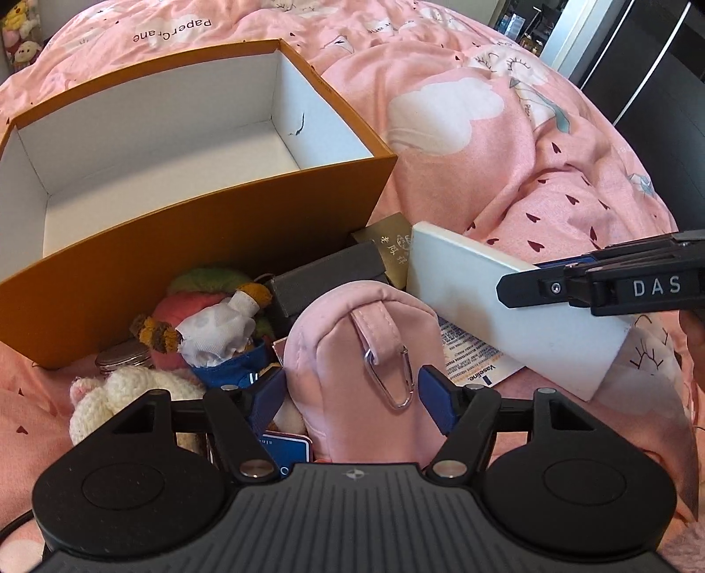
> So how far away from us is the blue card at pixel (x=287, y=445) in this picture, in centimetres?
15.9 centimetres.
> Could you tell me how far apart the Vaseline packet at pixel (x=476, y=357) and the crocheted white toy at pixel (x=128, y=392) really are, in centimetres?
22.1 centimetres.
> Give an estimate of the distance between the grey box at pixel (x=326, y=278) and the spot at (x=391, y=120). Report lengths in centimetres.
24.8 centimetres.
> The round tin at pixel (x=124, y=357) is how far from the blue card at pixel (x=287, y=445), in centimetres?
14.1 centimetres.
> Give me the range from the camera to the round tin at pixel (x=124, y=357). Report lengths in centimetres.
19.5 centimetres.
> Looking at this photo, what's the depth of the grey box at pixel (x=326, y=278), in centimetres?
20.0 centimetres.
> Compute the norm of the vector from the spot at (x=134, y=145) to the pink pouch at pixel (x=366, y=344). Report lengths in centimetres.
32.6 centimetres.
